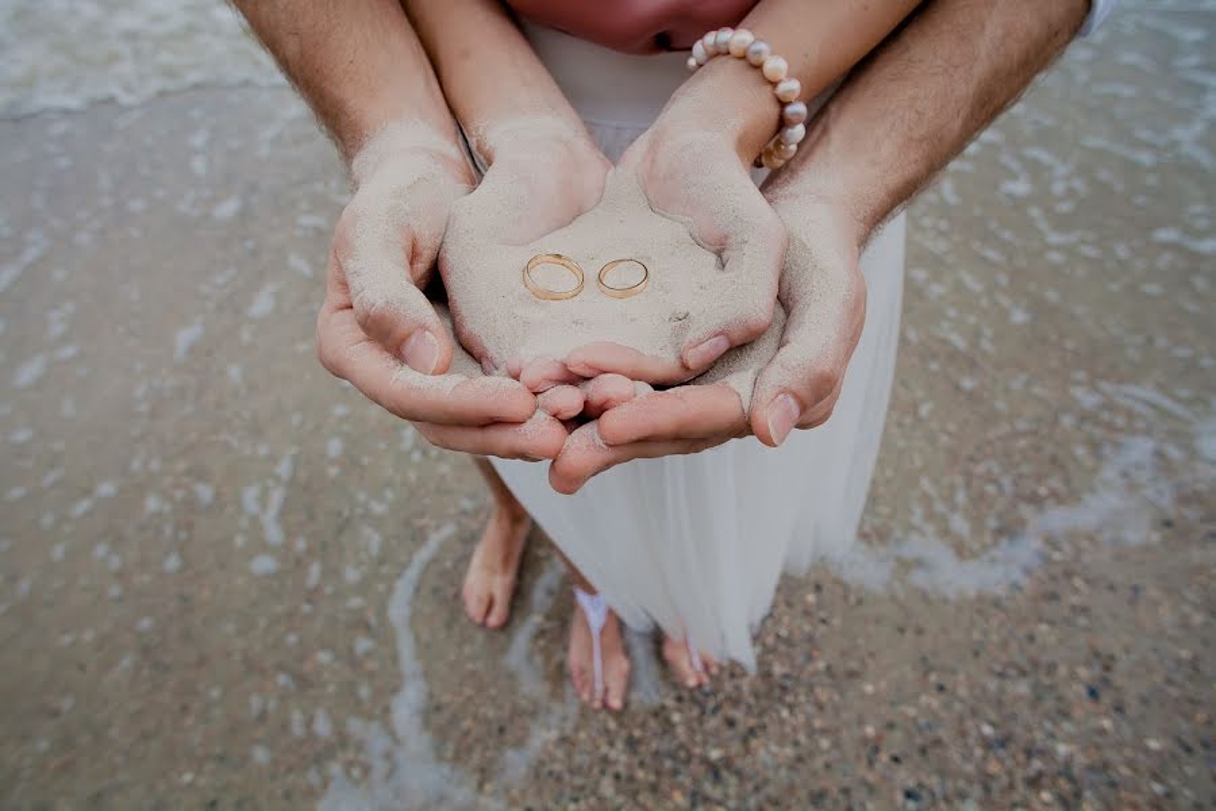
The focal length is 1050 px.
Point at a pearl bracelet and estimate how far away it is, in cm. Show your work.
Location: (774, 76)
Endpoints: (723, 29), (797, 150)
Apparent span = √((797 - 723)² + (150 - 29)²) = 142 px
Actual span ≈ 6.2 cm
Distance = focal length · actual span / apparent span = 1050 · 6.2 / 142 = 45.8 cm
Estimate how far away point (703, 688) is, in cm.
63.6
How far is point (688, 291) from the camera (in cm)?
42.1
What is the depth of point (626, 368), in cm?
39.2
